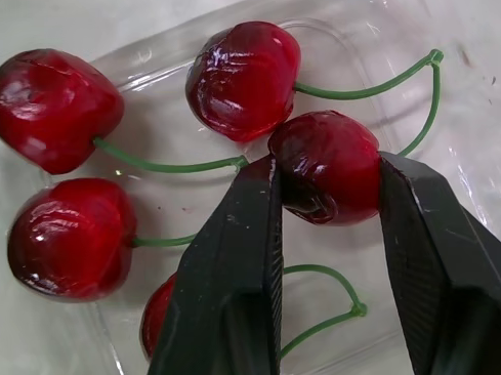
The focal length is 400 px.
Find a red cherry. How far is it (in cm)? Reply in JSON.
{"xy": [49, 101], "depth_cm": 9.4}
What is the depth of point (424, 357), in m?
0.07
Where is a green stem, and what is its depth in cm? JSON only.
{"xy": [217, 163], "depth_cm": 11.9}
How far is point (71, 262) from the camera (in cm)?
9.6
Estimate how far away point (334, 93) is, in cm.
12.2
